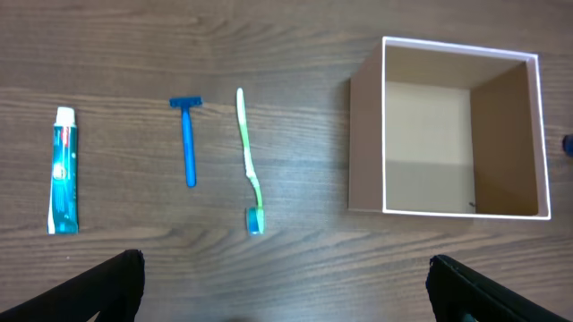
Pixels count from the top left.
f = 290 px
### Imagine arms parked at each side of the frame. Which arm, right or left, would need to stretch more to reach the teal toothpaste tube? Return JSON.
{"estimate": "right"}

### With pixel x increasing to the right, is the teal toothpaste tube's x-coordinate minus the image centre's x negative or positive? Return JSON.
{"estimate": "negative"}

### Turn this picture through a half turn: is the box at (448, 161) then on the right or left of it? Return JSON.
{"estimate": "left"}

